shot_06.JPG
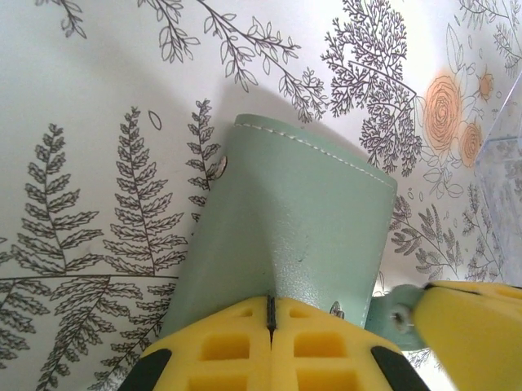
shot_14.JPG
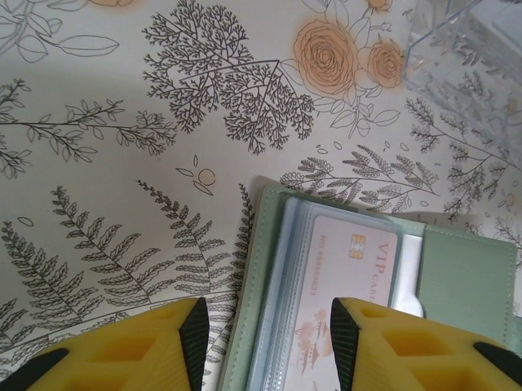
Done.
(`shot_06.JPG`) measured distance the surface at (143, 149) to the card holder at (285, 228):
44 mm.
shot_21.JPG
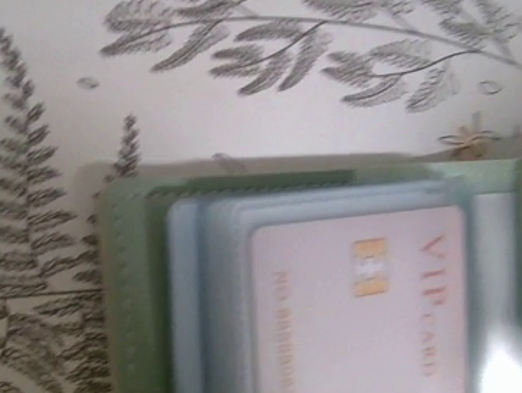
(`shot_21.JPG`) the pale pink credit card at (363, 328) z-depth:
116 mm.
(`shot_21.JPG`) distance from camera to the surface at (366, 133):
133 mm.
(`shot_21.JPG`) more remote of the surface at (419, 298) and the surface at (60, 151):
The surface at (419, 298).
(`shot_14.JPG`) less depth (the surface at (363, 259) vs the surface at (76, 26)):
The surface at (76, 26).
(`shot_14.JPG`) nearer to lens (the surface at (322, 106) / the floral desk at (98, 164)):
The floral desk at (98, 164).
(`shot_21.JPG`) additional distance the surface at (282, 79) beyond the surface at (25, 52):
25 mm.
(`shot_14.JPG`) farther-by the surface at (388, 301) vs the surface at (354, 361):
94 mm.
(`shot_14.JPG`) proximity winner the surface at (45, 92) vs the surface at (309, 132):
The surface at (45, 92).
